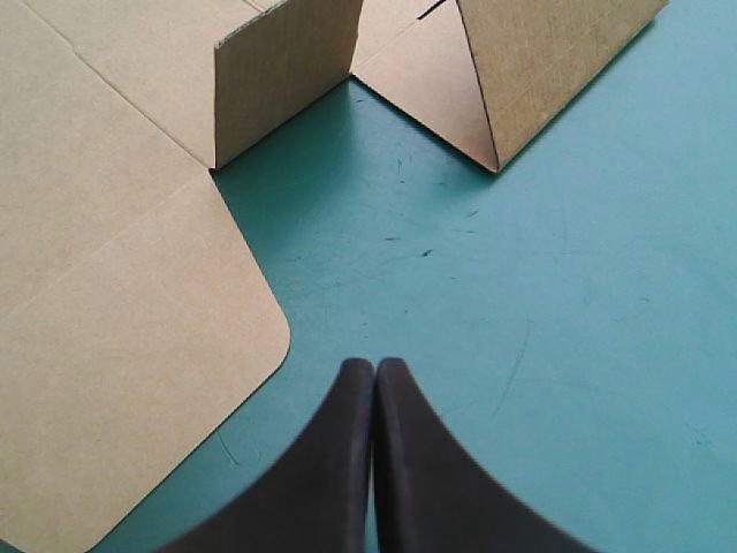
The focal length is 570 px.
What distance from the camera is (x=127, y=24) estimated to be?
0.333 meters

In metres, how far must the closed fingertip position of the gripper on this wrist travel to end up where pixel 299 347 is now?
0.127

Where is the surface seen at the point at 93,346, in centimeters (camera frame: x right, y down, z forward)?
(-11.5, 4.1, 24.1)

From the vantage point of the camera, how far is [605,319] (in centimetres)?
25.7

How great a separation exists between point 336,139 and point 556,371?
0.157 metres

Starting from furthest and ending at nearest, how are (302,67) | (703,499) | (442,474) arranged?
(302,67)
(703,499)
(442,474)

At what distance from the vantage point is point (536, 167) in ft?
0.968

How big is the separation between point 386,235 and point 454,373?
7.3 centimetres

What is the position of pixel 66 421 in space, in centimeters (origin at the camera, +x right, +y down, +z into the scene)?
(-11.9, 6.8, 22.6)

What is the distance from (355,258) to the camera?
267 millimetres

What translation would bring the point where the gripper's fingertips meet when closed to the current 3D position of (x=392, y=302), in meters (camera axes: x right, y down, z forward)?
(0.010, -0.008, 0.134)

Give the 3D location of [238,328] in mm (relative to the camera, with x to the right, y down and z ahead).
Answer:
(-56, 34, 247)

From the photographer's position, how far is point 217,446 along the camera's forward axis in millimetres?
225

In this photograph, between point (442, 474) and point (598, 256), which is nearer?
point (442, 474)

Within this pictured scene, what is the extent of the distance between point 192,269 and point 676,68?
0.291 m

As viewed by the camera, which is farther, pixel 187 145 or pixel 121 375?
pixel 187 145

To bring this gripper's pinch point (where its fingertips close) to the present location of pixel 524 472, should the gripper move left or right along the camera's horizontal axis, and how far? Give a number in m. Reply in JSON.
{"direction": "right", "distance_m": 0.060}

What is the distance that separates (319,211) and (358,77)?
91 mm

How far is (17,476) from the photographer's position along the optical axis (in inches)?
8.51

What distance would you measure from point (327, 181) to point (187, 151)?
0.242 feet

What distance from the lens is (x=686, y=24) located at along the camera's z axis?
0.349 meters

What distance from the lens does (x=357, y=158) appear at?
29.4 cm

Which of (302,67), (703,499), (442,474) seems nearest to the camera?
(442,474)

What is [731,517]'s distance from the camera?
22.0 cm

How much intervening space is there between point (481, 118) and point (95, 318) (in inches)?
8.48

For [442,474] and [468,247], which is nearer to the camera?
[442,474]

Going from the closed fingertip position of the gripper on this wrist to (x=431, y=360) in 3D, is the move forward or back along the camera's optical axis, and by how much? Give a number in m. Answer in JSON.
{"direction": "forward", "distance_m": 0.122}
